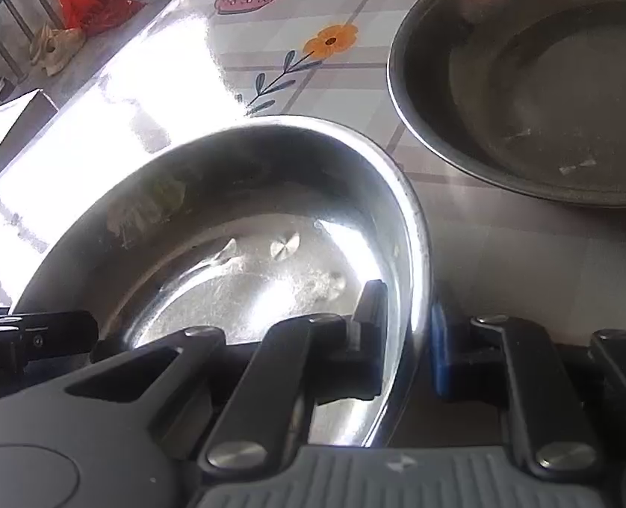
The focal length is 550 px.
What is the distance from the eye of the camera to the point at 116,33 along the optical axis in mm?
1910

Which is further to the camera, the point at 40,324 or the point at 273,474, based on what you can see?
the point at 40,324

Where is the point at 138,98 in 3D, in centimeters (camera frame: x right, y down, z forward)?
(-12.9, -10.7, 38.1)

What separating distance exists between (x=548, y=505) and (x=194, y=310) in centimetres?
16.6

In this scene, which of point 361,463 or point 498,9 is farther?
point 498,9

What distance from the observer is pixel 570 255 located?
0.176 metres

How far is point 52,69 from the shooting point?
6.323ft

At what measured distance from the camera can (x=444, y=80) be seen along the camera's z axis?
0.749ft

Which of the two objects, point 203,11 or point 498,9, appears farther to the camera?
point 203,11

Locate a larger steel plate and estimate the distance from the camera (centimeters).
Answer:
(618, 65), 21.1 centimeters

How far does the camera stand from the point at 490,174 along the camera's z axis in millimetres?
167

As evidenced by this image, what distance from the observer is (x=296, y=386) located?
7.7 centimetres

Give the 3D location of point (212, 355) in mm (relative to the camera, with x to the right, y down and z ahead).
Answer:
(-16, 16, 87)

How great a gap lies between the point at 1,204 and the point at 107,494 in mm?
383

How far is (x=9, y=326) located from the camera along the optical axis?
184 millimetres

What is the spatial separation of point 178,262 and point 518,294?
0.128m

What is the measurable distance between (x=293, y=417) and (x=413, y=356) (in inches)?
2.07

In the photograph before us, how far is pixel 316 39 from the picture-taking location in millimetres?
328
